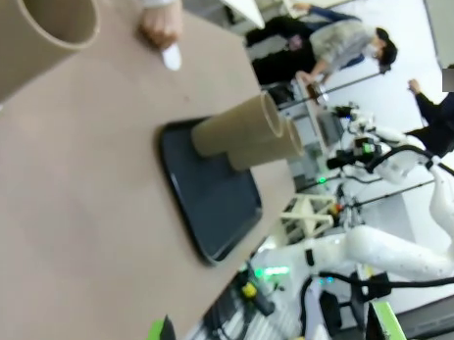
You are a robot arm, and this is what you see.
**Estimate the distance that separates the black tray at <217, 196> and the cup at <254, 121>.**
~6.8 in

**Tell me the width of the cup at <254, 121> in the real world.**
~2.8 in

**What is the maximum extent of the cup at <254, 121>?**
~6.9 in

